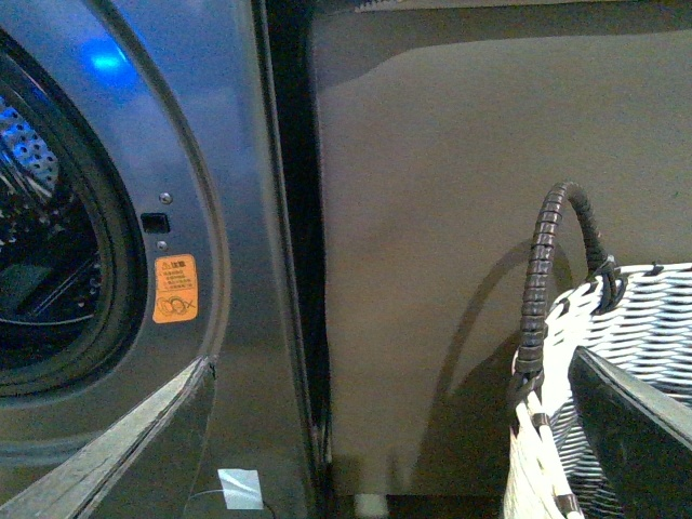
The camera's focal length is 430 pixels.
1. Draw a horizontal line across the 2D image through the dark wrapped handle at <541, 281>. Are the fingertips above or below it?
below
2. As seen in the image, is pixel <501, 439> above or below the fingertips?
below
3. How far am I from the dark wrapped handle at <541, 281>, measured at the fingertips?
approx. 13 centimetres
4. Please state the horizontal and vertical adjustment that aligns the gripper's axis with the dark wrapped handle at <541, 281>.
8 centimetres to the right / 4 centimetres down
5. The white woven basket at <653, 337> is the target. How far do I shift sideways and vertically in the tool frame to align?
24 centimetres to the right / 15 centimetres down
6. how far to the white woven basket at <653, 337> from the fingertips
approx. 34 centimetres
